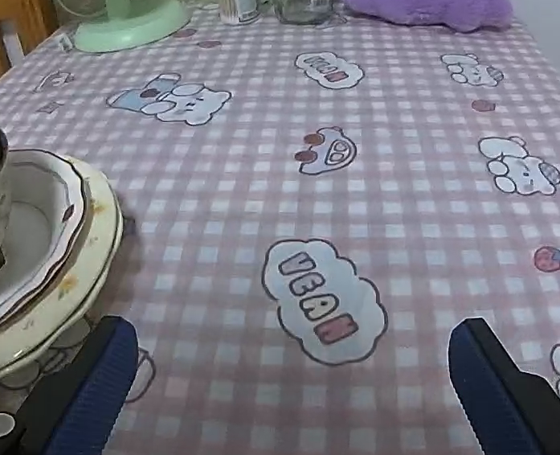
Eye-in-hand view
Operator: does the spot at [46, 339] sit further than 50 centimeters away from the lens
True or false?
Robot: False.
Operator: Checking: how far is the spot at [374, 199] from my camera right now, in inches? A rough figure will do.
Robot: 14 inches.
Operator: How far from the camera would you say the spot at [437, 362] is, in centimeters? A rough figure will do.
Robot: 25 centimeters.
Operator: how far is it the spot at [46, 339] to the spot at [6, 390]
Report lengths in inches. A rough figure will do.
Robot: 2 inches.
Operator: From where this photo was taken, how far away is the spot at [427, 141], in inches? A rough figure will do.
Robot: 16 inches.
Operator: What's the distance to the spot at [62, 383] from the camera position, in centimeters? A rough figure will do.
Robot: 9 centimeters.
